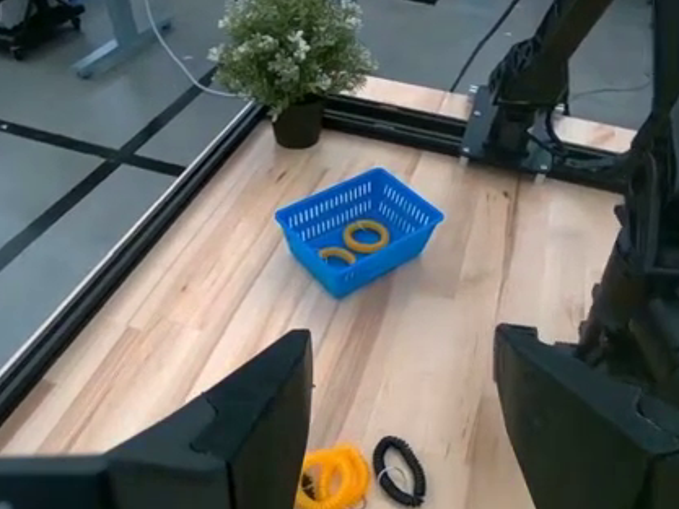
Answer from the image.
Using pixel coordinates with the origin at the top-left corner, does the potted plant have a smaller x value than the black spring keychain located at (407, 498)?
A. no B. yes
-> B
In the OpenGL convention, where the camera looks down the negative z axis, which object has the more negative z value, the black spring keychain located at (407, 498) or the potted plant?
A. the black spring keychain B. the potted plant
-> B
